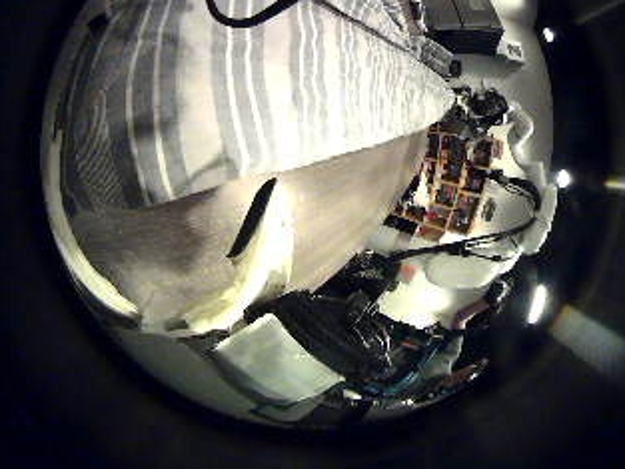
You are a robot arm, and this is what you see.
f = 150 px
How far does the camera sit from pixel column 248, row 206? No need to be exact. 124 millimetres
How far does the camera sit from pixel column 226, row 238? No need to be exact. 126 millimetres
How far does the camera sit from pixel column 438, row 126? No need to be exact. 1275 millimetres
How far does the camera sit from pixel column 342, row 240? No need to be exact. 269 millimetres
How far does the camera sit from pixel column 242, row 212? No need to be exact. 123 millimetres
